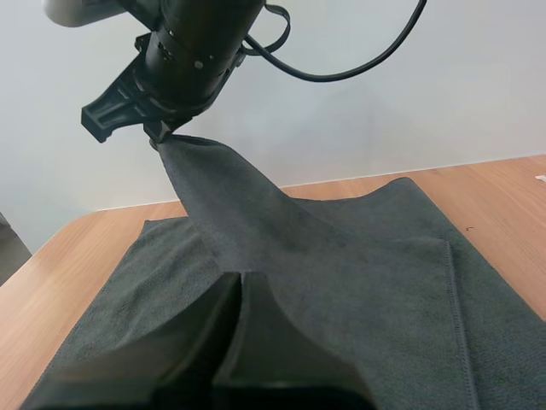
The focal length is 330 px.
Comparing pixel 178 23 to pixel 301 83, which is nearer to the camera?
pixel 178 23

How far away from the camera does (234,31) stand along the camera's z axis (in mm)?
211

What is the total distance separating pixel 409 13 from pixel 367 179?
8.36 inches

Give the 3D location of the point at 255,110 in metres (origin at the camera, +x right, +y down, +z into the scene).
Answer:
(-0.031, -0.121, 0.439)

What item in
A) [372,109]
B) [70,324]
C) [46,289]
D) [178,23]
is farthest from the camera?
[372,109]

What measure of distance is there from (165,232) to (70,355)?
17.6cm

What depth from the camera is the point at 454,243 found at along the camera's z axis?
320mm

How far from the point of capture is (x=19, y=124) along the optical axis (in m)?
0.452

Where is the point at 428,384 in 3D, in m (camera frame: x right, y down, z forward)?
(0.098, 0.119, 0.214)

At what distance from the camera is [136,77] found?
0.827 ft

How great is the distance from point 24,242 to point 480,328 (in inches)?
25.88

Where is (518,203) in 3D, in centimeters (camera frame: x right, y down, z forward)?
(27.3, 0.2, 37.4)

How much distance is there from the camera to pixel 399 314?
264 millimetres

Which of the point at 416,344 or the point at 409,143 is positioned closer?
the point at 416,344

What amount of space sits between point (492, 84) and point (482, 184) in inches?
5.04

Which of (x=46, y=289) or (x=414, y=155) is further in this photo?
(x=414, y=155)

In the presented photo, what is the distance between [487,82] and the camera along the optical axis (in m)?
0.417

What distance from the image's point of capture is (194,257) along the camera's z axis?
37.3 cm

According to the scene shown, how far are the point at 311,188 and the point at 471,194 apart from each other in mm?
204

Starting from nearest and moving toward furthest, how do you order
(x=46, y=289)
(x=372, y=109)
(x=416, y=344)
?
(x=416, y=344)
(x=46, y=289)
(x=372, y=109)

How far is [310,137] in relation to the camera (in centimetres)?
45.8

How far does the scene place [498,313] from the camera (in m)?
0.253

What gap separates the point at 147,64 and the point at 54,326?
0.263 metres
